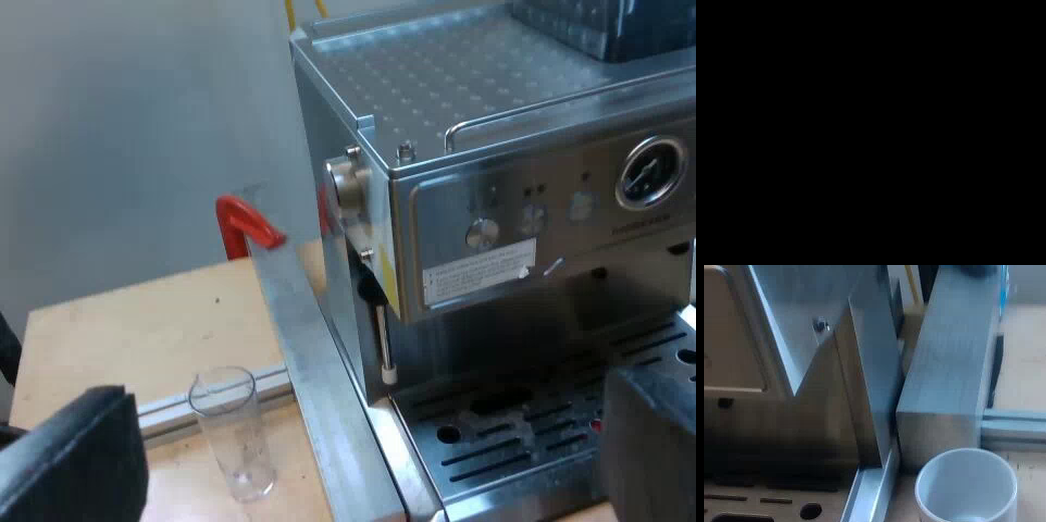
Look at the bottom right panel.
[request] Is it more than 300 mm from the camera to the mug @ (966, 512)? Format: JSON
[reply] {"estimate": true}
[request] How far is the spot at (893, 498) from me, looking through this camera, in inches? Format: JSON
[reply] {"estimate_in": 23.6}
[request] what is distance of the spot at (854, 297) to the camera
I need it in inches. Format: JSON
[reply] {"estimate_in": 18.9}
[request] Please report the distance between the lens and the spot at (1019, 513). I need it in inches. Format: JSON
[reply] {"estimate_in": 22.1}
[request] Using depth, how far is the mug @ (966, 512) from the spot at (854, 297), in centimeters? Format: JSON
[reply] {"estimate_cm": 21.7}
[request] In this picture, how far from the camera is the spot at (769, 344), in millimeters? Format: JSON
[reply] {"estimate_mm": 350}
